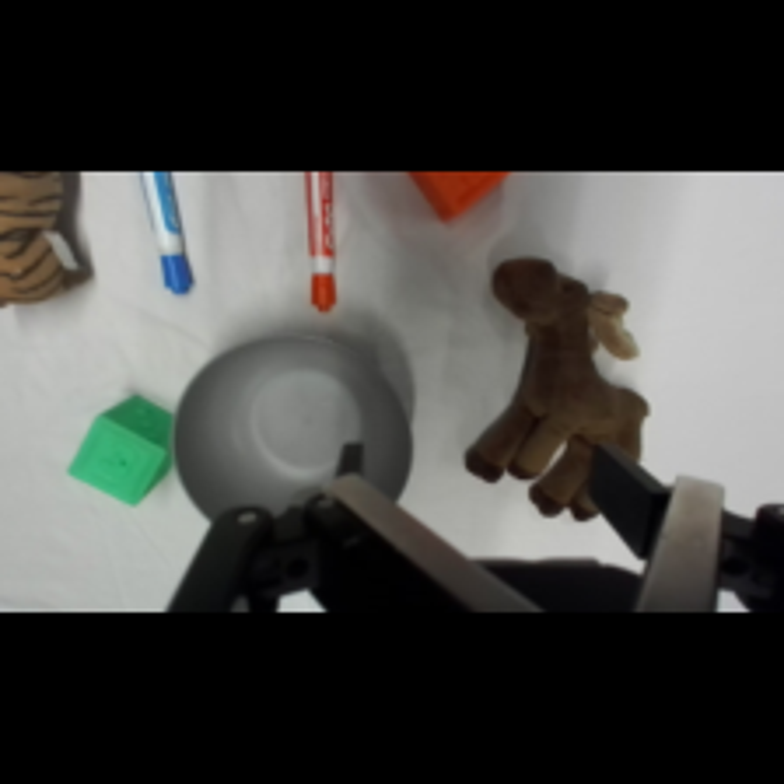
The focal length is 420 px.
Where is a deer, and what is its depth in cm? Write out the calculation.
Position in the image: (565, 390)
Endpoints: (545, 512), (578, 280)
Apparent span = √((578 - 545)² + (512 - 280)²) = 234 px
Physical span ≈ 18.5 cm
Depth = focal length × physical span / apparent span = 420 × 18.5 / 234 = 33.2 cm
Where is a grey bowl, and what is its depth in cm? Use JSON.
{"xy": [295, 425], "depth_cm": 36.0}
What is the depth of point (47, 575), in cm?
39.5
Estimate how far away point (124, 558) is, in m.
0.393
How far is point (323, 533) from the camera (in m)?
0.099
